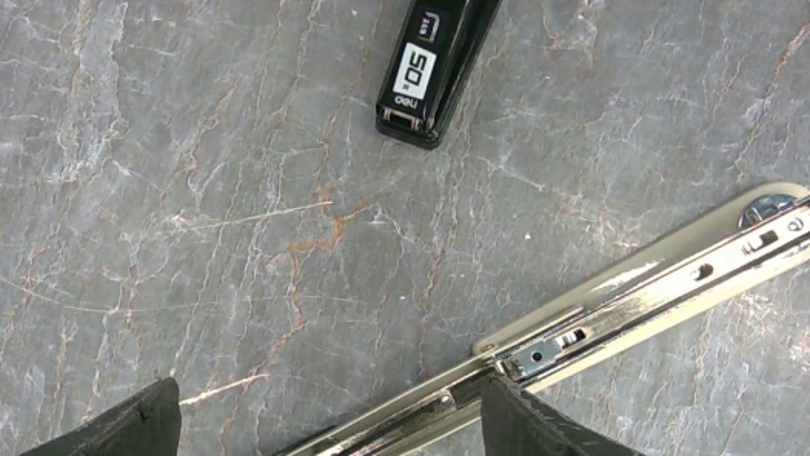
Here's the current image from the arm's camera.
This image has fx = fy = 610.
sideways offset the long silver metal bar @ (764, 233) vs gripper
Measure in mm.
181 millimetres to the right
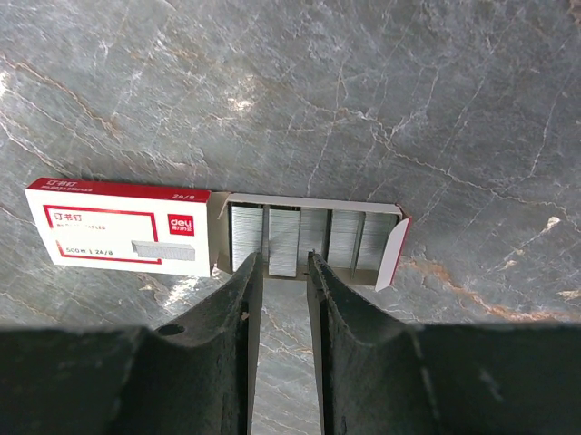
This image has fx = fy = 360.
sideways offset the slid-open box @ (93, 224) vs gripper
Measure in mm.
76 millimetres to the left
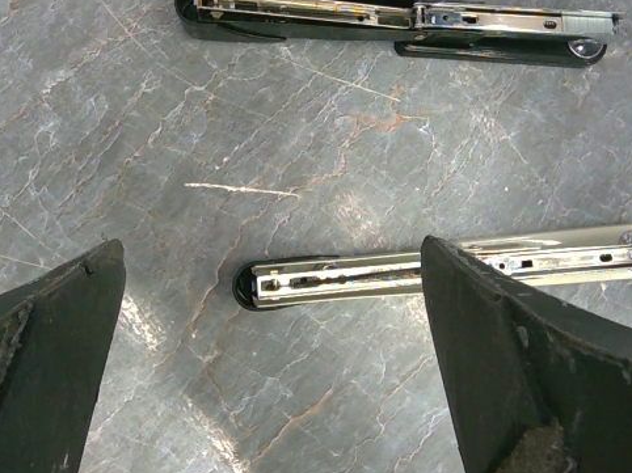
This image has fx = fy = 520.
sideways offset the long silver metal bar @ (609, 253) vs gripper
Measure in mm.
210 millimetres to the right
